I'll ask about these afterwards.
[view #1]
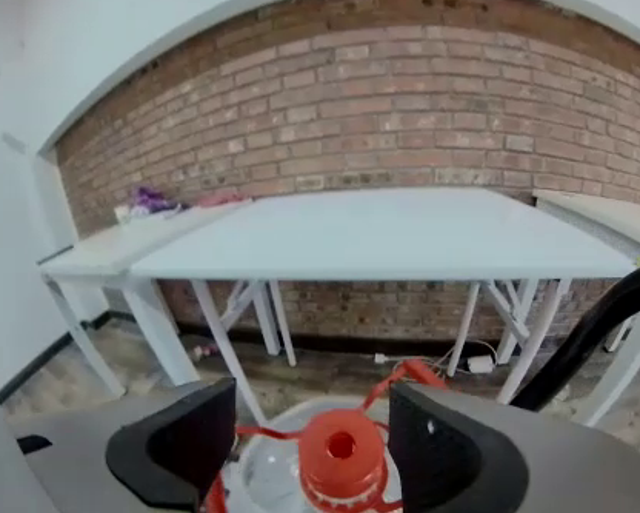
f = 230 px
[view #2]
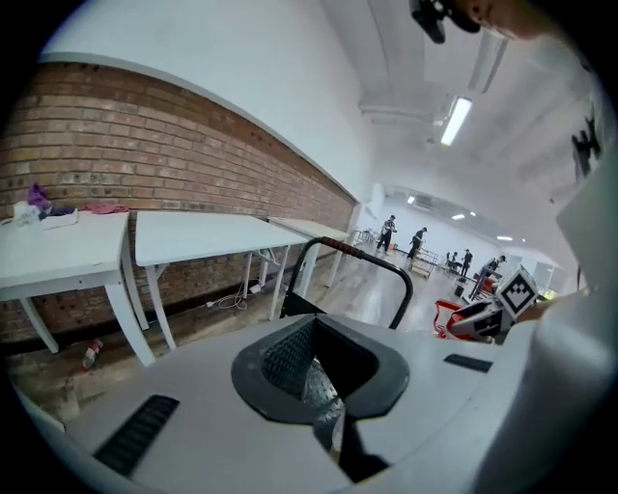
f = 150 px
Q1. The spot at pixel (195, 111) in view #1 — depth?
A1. 31.1 in.

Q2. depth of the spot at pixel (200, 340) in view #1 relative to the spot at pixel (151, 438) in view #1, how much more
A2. 48.3 in.

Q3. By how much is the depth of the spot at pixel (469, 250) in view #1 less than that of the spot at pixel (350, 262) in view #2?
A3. 116.1 in.

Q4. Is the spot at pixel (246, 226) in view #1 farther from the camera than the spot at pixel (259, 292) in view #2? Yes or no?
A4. No.

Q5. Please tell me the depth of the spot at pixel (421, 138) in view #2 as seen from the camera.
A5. 92.7 in.

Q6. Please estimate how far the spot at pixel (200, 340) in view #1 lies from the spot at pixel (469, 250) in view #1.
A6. 57.1 in.

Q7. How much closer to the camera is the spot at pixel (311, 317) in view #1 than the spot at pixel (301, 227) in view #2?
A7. 7.3 in.

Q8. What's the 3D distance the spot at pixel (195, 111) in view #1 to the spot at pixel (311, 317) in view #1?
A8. 40.2 in.

